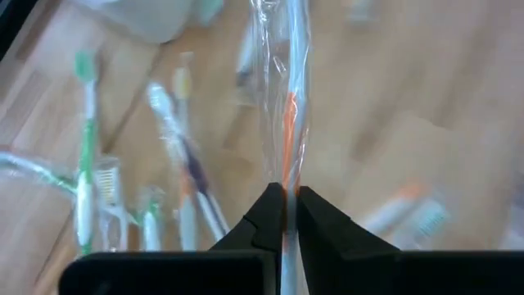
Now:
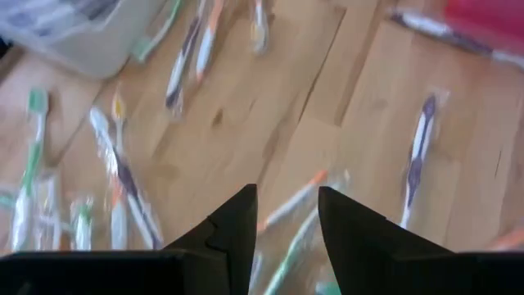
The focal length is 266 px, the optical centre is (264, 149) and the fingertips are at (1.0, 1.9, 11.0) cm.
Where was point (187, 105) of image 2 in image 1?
[263, 85]
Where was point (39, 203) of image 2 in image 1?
[102, 193]
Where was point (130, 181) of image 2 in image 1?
[200, 175]
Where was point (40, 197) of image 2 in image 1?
[102, 185]
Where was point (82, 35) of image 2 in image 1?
out of view
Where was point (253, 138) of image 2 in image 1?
[339, 133]
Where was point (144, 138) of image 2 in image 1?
[211, 121]
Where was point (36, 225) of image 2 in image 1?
[101, 216]
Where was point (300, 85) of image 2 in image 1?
[403, 73]
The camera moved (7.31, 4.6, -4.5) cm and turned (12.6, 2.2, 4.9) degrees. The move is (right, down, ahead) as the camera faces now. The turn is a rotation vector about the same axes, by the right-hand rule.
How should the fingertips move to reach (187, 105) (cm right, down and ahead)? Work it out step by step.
Same point in image 1: (263, 85)
Lens distortion: small
With the camera's turn undone = (263, 85) rotated by (-12.6, -2.2, -4.9) degrees = (250, 145)
Shift in x = 250 - 187 = 63 px
Pixels from centre = 250 - 264 = -14 px
Depth = (focal length * move right - pixels from centre * move ahead) / shift = (266 * 7.31 - (-14) * (-4.5)) / 63 = (1944.46 - 63) / 63 = 1881.46 / 63 = 29.9 cm
Right of the camera = (x - centre x) * depth / focal length = (187 - 264) * 29.9 / 266 = -8.7 cm
Down from the camera = (y - centre y) * depth / focal length = (105 - 149) * 29.9 / 266 = -4.9 cm
Offset = (right, down, depth) - fingertips = (-8.7, -4.9, 29.9) - (1.0, 1.9, 11.0) = (-9.7, -6.8, 18.9) cm
Would the fingertips close on that exact spot? no
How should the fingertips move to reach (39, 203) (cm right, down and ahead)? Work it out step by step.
Same point in image 1: (102, 193)
Lens distortion: small
With the camera's turn undone = (102, 193) rotated by (-12.6, -2.2, -4.9) degrees = (83, 274)
Shift in y = 274 - 203 = 71 px
Pixels from centre = 274 - 149 = 125 px
Depth = (focal length * move down - pixels from centre * move ahead) / shift = (266 * 4.6 - 125 * (-4.5)) / 71 = (1223.6 - (-562.5)) / 71 = 1786.1 / 71 = 25.2 cm
Right of the camera ≈ -21.6 cm
Down from the camera ≈ 5.1 cm
Offset = (right, down, depth) - fingertips = (-21.6, 5.1, 25.2) - (1.0, 1.9, 11.0) = (-22.6, 3.2, 14.2) cm
Would the fingertips close on that exact spot? no
